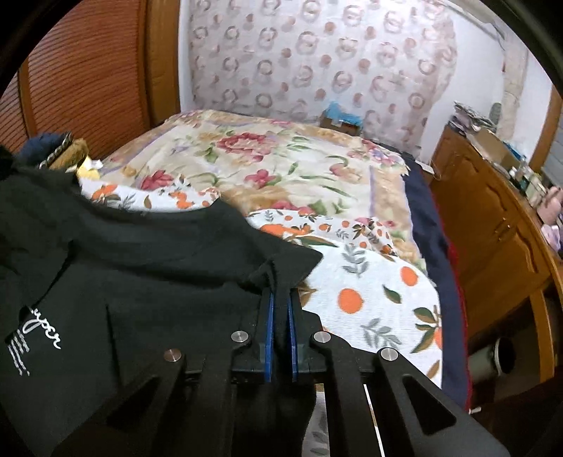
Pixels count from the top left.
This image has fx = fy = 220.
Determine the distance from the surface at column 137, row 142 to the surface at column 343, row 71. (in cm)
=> 140 cm
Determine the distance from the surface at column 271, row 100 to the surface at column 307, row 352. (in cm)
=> 180 cm
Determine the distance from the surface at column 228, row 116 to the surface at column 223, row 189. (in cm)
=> 68 cm
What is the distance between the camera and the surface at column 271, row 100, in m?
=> 1.46 m
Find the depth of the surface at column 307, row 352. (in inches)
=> 3 in
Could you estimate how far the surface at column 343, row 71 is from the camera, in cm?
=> 118 cm
